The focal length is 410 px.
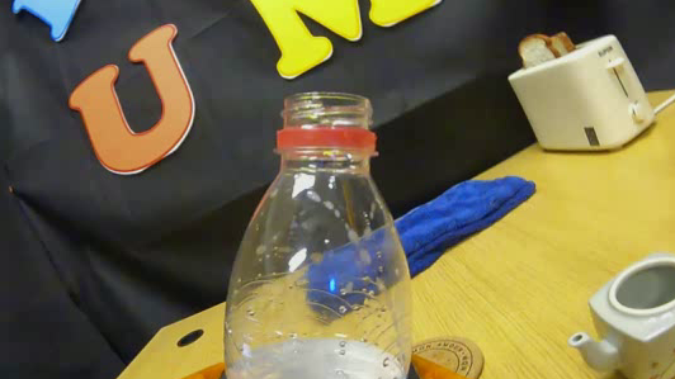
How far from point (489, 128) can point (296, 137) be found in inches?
24.73

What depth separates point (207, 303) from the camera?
2.409 ft

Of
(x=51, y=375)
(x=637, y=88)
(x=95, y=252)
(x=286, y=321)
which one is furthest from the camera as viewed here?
(x=95, y=252)

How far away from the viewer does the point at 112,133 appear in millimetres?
701

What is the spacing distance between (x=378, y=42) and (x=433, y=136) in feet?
0.67

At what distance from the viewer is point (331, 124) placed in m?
0.11

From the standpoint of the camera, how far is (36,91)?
70.4 cm

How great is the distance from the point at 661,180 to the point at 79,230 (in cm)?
96.8

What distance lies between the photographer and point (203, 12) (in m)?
0.67

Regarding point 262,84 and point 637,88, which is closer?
point 637,88

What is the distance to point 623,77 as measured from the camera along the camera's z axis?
421mm

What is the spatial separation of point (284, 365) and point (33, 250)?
0.84 metres

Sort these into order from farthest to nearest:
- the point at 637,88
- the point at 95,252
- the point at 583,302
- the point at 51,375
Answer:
the point at 95,252, the point at 51,375, the point at 637,88, the point at 583,302

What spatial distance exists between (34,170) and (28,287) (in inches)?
11.26

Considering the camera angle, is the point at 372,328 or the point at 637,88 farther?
the point at 637,88

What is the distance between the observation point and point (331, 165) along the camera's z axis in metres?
0.11

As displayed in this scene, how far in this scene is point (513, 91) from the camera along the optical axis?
64.7cm

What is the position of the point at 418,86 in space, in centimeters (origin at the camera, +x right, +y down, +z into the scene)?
(13.6, -19.6, 64.7)

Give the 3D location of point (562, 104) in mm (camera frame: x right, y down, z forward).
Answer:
(326, -140, 505)

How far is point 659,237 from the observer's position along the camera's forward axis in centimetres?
25.3

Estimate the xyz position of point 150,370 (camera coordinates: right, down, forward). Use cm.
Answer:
(-27.5, 30.6, 49.4)

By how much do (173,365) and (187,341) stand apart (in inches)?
2.87
